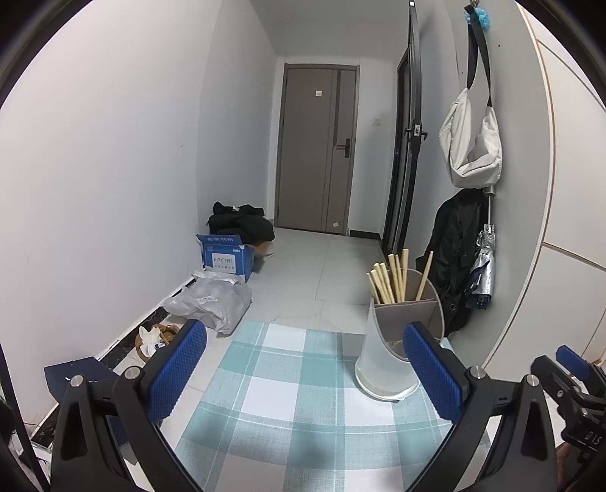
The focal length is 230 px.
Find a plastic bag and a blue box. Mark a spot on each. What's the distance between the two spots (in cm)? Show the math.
Plastic bag: at (217, 299), depth ≈ 102.0 cm
Blue box: at (224, 253), depth ≈ 136.6 cm
Offset across the image ≈ 23.6 cm
Depth offset = 136.6 − 102.0 = 34.6 cm
Straight-line distance = √(offset across the image² + depth offset²) = √(23.6² + 34.6²) = 41.9 cm
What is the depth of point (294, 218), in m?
2.72
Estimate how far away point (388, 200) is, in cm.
218.3
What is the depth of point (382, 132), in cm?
214.8
